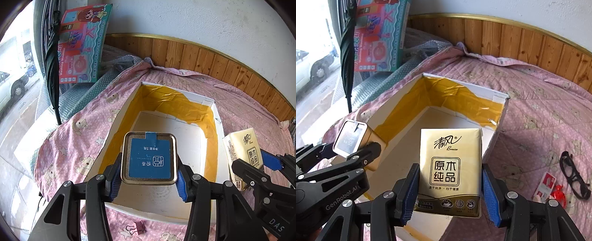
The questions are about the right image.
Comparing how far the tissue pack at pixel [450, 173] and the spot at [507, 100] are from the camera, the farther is the spot at [507, 100].
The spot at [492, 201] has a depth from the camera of 2.9 inches.
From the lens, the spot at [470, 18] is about 21.5 inches away.
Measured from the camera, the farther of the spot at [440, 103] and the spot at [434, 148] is the spot at [440, 103].
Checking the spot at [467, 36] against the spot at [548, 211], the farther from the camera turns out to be the spot at [467, 36].
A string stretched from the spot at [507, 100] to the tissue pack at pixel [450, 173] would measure 8.8 inches.
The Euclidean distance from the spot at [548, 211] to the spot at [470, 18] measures 28.6 inches.
